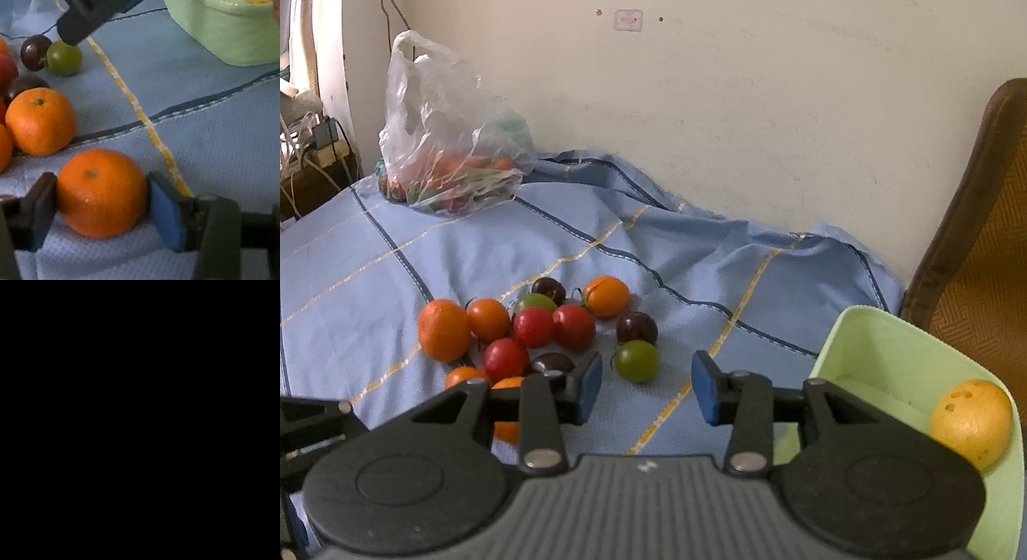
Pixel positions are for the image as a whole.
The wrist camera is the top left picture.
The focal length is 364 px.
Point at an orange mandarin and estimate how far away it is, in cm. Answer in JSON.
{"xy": [102, 192], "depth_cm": 12.8}
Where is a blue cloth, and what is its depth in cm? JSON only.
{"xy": [269, 152], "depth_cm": 17.6}
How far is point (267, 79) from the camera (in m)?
0.232
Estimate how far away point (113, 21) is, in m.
0.340
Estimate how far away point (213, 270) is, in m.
0.065
